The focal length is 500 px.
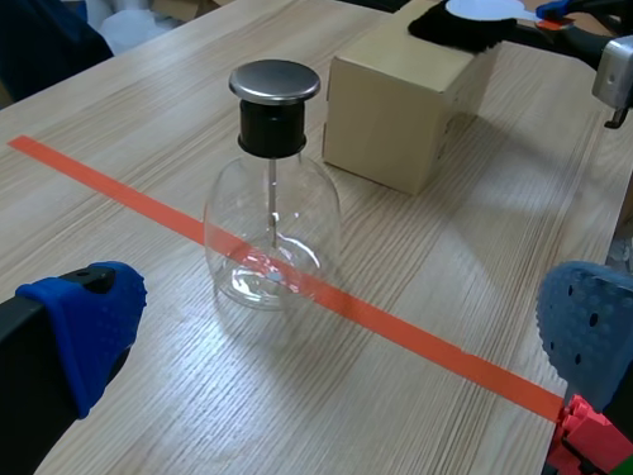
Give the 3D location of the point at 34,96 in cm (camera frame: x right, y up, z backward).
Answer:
(-31.1, 15.5, -54.6)

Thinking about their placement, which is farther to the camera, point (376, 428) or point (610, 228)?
point (610, 228)

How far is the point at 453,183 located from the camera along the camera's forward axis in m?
0.465

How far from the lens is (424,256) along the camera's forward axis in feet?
1.292

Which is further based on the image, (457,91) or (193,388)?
(457,91)

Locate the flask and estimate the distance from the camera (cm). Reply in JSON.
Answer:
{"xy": [271, 221], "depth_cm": 30.6}

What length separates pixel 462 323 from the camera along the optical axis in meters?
0.347

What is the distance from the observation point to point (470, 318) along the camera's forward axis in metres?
0.350

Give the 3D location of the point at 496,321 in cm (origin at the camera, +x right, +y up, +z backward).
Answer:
(12.6, -5.9, -35.0)

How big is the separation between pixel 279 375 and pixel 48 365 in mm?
240

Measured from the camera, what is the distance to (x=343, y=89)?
0.420m

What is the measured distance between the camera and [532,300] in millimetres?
365

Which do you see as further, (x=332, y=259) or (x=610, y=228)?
(x=610, y=228)

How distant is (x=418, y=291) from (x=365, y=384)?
0.292 ft

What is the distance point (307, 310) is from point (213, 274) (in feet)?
0.230

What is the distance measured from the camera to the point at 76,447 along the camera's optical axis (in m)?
0.271

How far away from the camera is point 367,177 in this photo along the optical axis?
1.515 feet

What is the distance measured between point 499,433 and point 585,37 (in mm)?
301
